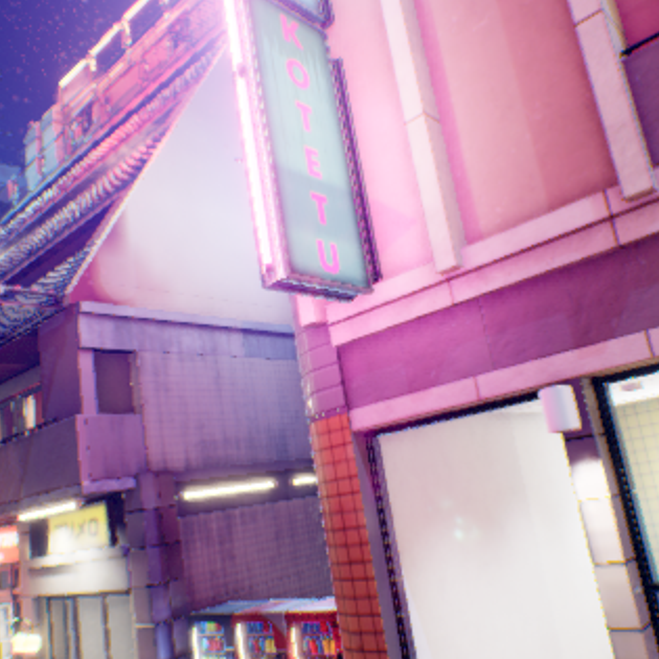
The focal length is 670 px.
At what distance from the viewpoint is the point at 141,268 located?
12274 millimetres

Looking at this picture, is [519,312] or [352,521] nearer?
[519,312]

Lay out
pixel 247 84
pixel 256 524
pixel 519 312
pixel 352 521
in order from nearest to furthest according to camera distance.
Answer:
pixel 519 312 < pixel 247 84 < pixel 352 521 < pixel 256 524

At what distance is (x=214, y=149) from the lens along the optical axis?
14.6m

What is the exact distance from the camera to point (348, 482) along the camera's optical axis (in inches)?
313

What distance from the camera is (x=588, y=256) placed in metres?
6.20

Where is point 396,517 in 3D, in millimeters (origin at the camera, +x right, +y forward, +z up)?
(832, 8208, -2329)

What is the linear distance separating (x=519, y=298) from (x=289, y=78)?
3502 mm

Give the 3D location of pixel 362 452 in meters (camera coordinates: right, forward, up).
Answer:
(0.41, 8.07, -1.50)

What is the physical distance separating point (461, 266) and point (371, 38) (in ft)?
10.9

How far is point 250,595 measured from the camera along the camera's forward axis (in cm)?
1200

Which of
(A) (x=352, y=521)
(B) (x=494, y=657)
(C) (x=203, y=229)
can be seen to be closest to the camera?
(A) (x=352, y=521)

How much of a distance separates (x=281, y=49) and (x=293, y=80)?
37cm

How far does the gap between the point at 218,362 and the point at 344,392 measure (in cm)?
539

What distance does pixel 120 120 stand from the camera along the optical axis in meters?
22.4

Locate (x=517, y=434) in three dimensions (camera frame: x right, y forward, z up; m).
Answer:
(3.18, 11.21, -1.77)

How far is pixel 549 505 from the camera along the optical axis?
11342 millimetres

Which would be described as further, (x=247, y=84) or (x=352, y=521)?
(x=352, y=521)

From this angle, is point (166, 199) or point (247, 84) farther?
point (166, 199)

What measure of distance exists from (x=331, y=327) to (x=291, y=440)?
20.1ft

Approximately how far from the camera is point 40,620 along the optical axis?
13.0 m

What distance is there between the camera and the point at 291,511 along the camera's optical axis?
13305mm

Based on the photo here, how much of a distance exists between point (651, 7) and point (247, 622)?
377 inches
